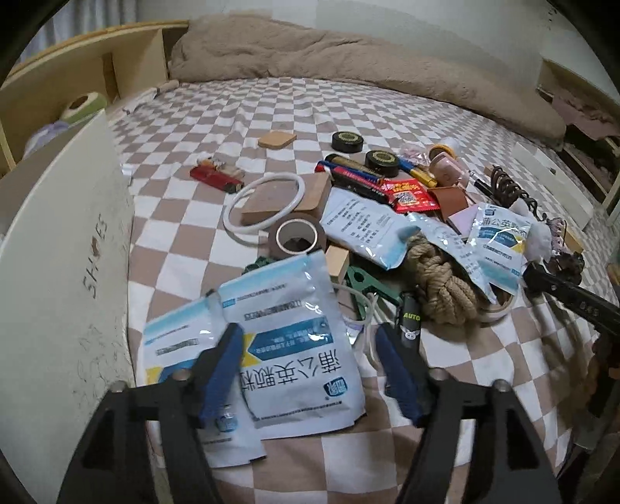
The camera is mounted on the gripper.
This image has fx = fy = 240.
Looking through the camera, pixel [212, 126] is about 35 cm away.
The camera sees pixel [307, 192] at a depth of 20 cm.
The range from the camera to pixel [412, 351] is 8 cm.
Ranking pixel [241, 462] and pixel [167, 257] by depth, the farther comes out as pixel [167, 257].
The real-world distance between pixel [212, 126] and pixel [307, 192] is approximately 30 cm.
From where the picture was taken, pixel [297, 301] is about 12 cm away.
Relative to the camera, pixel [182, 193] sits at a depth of 23 cm.
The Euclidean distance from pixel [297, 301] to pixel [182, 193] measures 20 cm.
